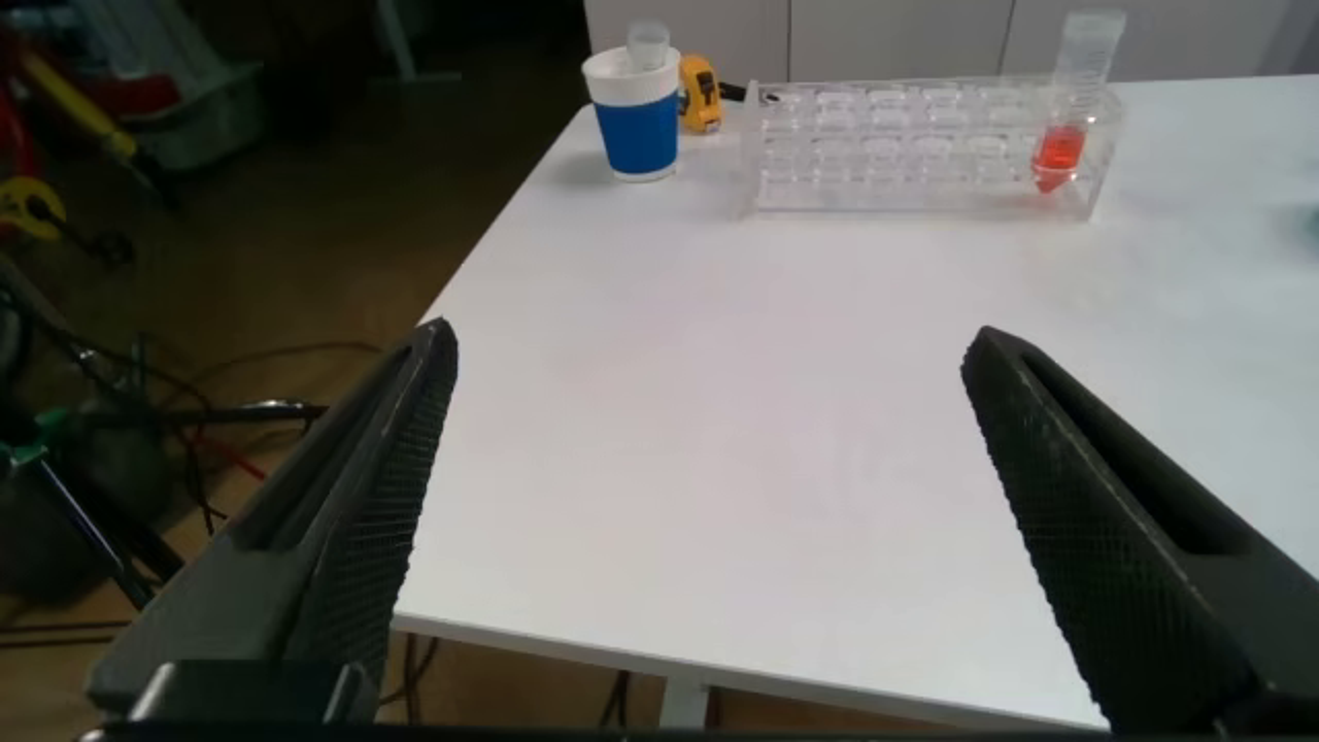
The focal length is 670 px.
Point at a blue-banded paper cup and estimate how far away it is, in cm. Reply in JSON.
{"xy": [633, 95], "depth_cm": 50.8}
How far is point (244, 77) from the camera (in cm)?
294.6
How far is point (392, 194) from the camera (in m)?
2.36
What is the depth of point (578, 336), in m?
0.41
